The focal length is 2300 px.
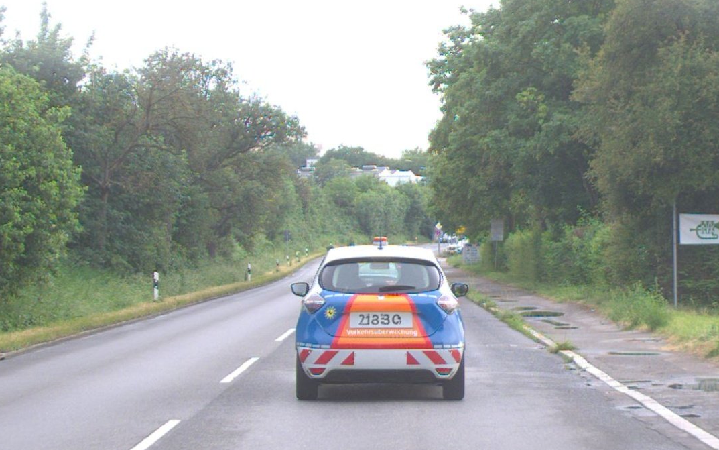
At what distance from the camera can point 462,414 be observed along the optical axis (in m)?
21.3

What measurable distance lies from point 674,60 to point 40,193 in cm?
1445

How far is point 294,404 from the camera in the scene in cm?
2182

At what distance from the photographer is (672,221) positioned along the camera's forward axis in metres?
55.5

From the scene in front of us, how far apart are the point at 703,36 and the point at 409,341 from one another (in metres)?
29.5

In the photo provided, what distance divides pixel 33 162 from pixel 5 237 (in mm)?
1658

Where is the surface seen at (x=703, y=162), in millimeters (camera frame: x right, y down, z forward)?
(7656, -1383, 51059)

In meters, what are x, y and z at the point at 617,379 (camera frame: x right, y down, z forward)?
(2.97, 1.77, 26.36)

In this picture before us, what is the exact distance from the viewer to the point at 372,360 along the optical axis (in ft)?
70.8

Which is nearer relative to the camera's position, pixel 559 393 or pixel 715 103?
pixel 559 393

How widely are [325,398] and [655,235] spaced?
109ft

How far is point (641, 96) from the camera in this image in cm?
5467

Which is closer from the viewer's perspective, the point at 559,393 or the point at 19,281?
the point at 559,393

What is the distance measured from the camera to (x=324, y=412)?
21.3m

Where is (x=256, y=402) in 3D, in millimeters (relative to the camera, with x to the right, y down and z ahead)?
(-983, 1684, 21908)

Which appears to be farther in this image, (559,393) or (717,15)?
(717,15)

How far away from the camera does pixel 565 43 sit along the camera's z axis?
77033 mm

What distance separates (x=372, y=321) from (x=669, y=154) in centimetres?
2976

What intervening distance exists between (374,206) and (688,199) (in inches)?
1214

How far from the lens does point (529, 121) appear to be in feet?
257

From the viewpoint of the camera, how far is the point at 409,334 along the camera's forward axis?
21.8 meters
